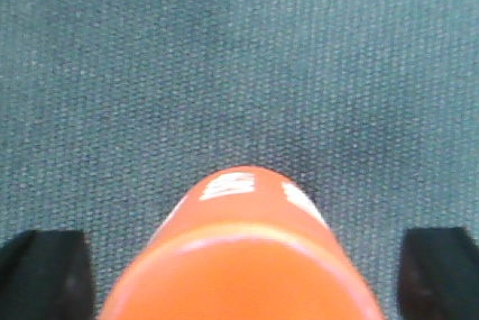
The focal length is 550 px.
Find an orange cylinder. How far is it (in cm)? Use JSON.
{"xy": [242, 302], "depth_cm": 8.5}
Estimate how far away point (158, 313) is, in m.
0.09
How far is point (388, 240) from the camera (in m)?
0.15
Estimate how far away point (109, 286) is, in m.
0.16
